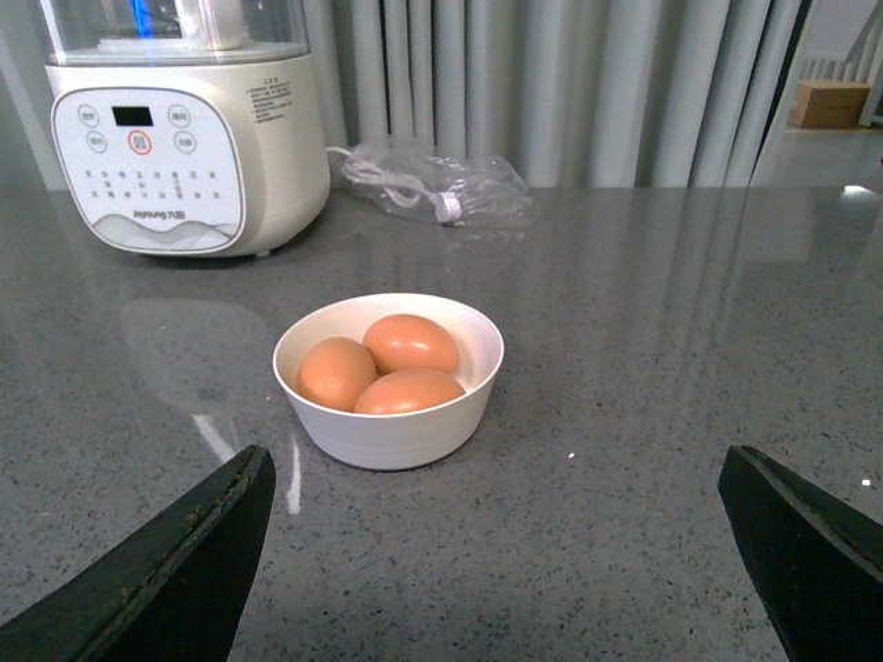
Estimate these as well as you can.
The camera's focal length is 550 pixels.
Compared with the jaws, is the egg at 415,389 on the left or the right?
Left.
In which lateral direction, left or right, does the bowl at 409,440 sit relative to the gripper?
Left.
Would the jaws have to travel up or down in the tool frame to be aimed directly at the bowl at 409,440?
Down.
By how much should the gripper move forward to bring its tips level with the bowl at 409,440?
11.6 cm.
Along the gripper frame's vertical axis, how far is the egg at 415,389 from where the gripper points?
Down 7.9 cm.
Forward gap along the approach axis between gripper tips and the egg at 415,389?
13.3 cm.
